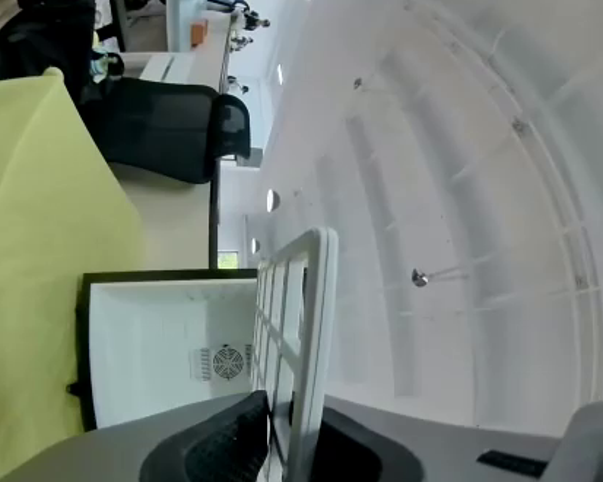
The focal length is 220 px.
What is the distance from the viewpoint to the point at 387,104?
306.3 centimetres

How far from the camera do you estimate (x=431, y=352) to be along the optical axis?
7.293 feet

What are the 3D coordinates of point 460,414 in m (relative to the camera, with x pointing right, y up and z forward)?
(1.862, -1.820, 1.723)

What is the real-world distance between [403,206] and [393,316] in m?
1.43

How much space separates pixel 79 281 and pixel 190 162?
555 millimetres

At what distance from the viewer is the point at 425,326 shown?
2353 mm

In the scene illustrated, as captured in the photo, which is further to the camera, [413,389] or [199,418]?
[413,389]

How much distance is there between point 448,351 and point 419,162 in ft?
7.47

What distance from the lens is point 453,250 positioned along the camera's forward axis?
2211 millimetres

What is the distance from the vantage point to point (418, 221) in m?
2.62

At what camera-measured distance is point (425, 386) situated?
7.117ft

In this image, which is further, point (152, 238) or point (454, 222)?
point (454, 222)

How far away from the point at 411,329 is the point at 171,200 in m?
2.85

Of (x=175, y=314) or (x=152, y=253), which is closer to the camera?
(x=175, y=314)

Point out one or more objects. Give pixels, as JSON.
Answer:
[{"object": "shelf", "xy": [301, 336]}]

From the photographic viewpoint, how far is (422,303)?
2410 mm

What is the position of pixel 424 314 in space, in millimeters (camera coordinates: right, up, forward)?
(1479, -825, 2369)

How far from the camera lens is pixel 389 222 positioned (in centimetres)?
299.7
